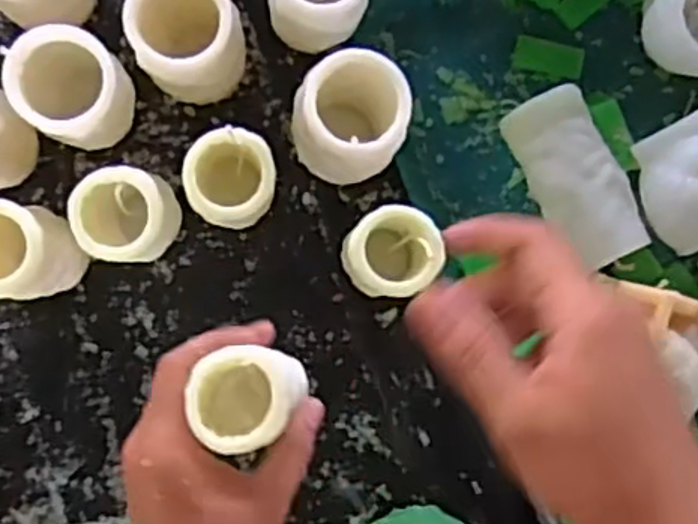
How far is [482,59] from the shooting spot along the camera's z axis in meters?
0.605

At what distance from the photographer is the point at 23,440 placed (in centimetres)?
58.7

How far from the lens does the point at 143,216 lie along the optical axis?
0.496m

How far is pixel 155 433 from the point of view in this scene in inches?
17.11

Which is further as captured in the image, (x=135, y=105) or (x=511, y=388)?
(x=135, y=105)

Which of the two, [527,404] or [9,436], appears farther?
[9,436]

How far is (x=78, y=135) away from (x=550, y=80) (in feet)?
1.003

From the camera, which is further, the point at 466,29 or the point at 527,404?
the point at 466,29

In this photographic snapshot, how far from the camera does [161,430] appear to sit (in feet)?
1.424

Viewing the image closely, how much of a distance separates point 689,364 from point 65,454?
0.396m

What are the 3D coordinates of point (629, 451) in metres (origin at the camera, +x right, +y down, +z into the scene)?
(0.106, 0.071, 0.339)

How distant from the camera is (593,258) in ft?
1.825

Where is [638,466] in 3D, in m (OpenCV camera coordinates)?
(0.108, 0.076, 0.338)

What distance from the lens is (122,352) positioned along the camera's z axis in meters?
0.595

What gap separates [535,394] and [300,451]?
6.23 inches

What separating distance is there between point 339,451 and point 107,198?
0.228m

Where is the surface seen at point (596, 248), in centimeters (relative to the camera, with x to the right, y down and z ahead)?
(15.2, -0.8, 55.5)

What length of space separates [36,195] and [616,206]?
0.374 m

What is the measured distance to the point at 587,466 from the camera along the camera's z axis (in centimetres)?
34.3

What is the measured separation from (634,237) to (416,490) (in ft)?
0.697

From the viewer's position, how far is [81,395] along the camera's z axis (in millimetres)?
592
